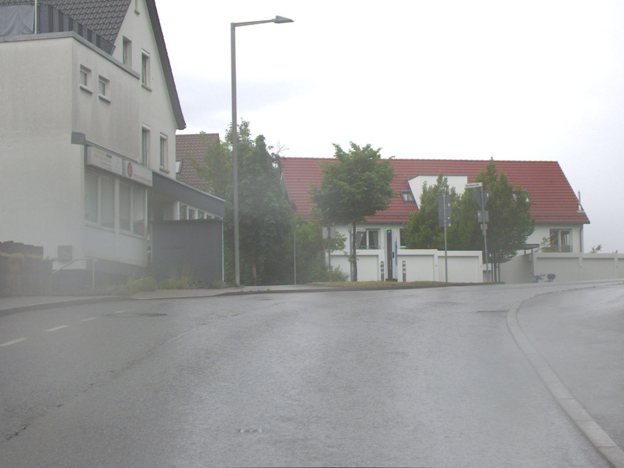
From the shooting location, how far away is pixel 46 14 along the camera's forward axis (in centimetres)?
3741

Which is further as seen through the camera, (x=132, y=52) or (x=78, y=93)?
(x=132, y=52)

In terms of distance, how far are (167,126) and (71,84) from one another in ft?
38.9

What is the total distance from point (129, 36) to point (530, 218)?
34026mm

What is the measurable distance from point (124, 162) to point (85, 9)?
9128mm

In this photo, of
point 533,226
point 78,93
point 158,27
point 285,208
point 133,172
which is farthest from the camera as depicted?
point 533,226

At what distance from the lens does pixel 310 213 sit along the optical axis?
7336 cm

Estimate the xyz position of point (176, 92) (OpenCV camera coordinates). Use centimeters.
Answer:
(-500, -517, 4907)

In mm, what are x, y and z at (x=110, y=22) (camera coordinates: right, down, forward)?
(-6605, -6864, 43765)

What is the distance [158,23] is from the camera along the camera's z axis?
155 feet

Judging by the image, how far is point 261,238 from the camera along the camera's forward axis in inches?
2425

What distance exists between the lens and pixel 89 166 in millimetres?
35911

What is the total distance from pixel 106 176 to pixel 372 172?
9.84 m

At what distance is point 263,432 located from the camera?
900 centimetres

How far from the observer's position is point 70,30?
36402mm

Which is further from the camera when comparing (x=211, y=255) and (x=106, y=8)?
(x=106, y=8)

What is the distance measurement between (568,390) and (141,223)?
97.9 ft

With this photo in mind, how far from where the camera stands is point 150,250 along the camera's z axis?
133 feet

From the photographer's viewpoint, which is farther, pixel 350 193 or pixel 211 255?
pixel 350 193

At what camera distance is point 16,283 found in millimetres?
25074

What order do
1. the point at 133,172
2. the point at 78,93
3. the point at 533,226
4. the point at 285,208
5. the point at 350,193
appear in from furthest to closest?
the point at 533,226 → the point at 285,208 → the point at 350,193 → the point at 133,172 → the point at 78,93

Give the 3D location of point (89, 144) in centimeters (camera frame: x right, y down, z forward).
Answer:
(-599, -238, 3597)

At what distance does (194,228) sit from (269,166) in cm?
2151
